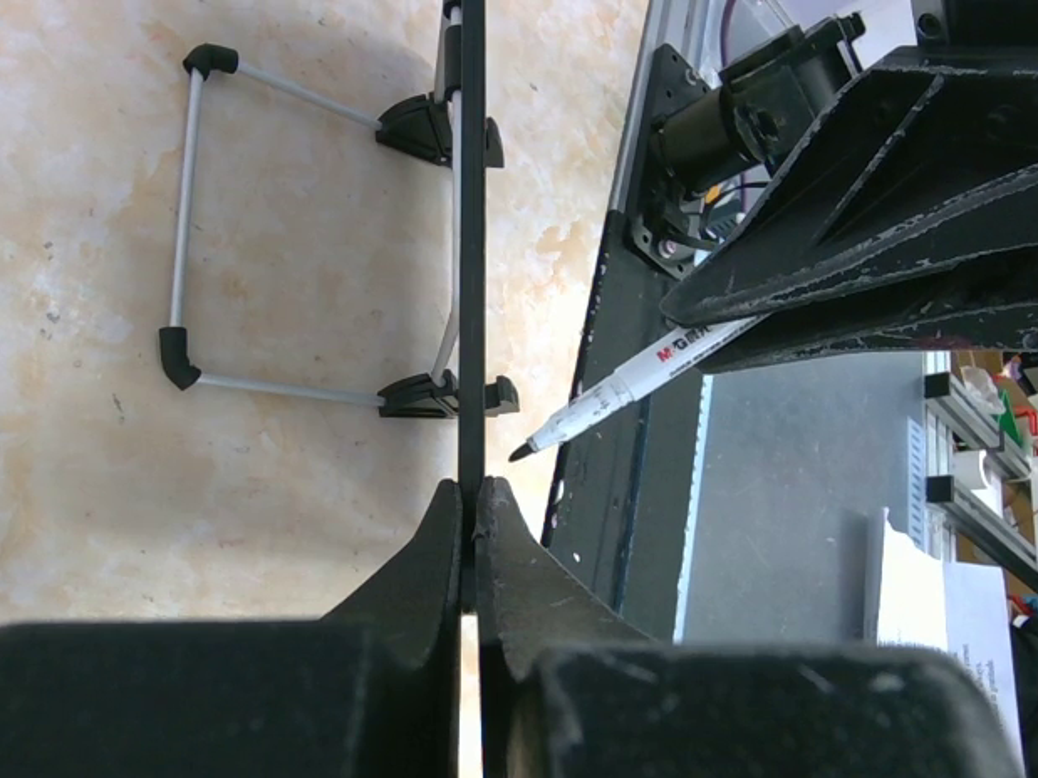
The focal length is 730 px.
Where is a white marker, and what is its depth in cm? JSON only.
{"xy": [686, 344], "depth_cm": 18.2}
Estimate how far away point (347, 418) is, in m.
0.34
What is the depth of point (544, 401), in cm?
43.0
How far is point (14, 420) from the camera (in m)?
0.26
